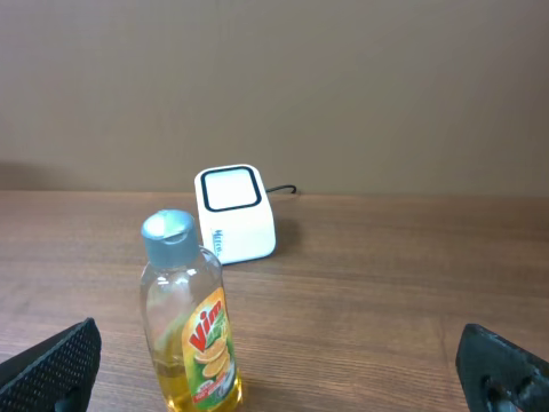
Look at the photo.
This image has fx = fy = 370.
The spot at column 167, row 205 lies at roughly 25.2 inches from the camera.
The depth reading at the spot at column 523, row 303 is 14.2 inches.
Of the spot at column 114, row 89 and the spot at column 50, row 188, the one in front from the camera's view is the spot at column 114, row 89.
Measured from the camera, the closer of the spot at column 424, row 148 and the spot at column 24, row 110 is the spot at column 424, row 148.
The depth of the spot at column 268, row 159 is 24.8 inches.
